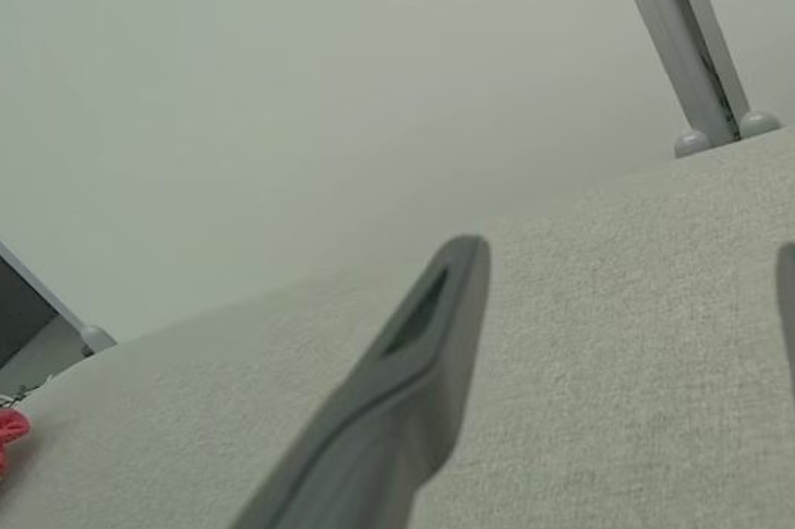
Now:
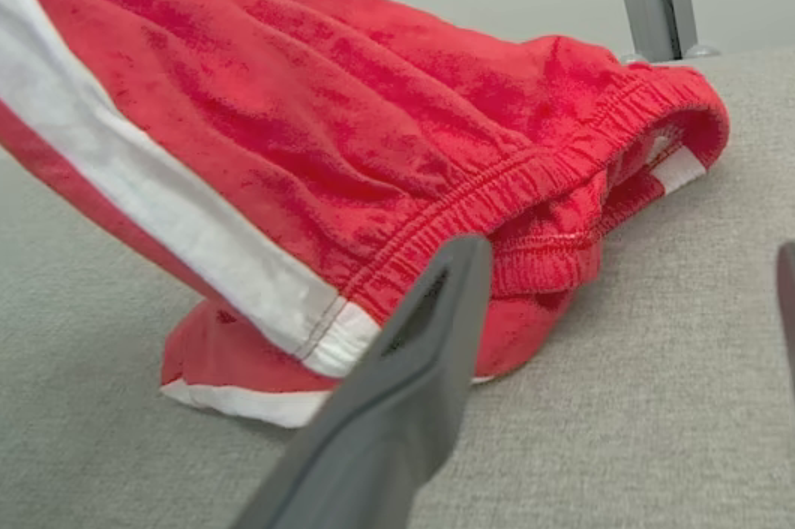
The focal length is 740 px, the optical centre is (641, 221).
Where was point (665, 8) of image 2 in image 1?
[712, 82]
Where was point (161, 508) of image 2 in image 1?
out of view
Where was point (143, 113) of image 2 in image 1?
moved
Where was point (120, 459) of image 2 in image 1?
out of view
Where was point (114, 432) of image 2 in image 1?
out of view
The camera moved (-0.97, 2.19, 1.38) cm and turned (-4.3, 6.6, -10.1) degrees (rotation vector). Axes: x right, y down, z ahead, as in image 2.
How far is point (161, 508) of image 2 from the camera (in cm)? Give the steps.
In image 1: out of view, so can't triangulate
Estimated depth ~ 21.4 cm
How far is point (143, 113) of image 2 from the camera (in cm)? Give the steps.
In image 1: it moved, so can't triangulate
Estimated depth ~ 17.7 cm
